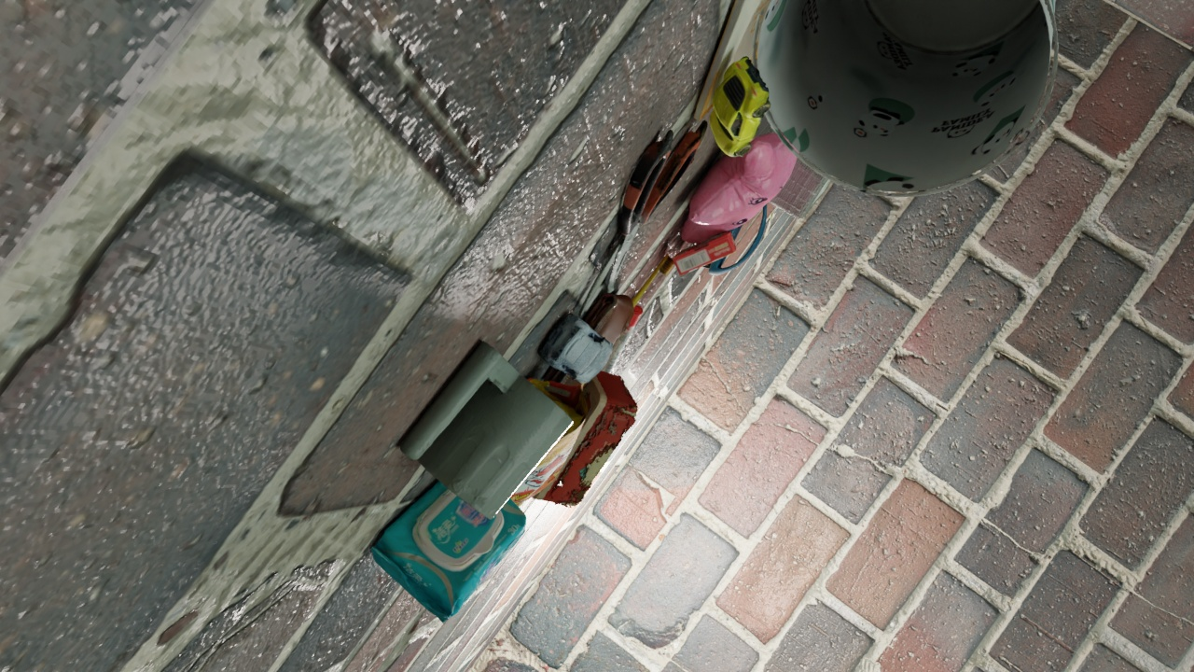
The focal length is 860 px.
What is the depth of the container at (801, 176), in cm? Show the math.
Endpoints: (759, 128), (822, 192)
Real size ≈ 11.3 cm
Apparent size = √((822 − 759)² + (192 − 128)²) = 90 px
Depth = focal length × real size ÷ apparent size = 860 × 11.3 ÷ 90 = 108.0 cm
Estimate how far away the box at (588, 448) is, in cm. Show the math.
Endpoints: (621, 378), (564, 505)
Real size ≈ 17.3 cm
Apparent size = √((621 − 564)² + (505 − 378)²) = 139 px
Depth = focal length × real size ÷ apparent size = 860 × 17.3 ÷ 139 = 107.0 cm
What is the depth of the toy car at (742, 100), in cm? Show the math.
Endpoints: (756, 67), (719, 148)
Real size ≈ 7.7 cm
Apparent size = √((756 − 719)² + (148 − 67)²) = 89 px
Depth = focal length × real size ÷ apparent size = 860 × 7.7 ÷ 89 = 74.4 cm
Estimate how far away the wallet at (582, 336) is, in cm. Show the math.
Endpoints: (617, 294), (570, 380)
Real size ≈ 10.9 cm
Apparent size = √((617 − 570)² + (380 − 294)²) = 98 px
Depth = focal length × real size ÷ apparent size = 860 × 10.9 ÷ 98 = 95.7 cm
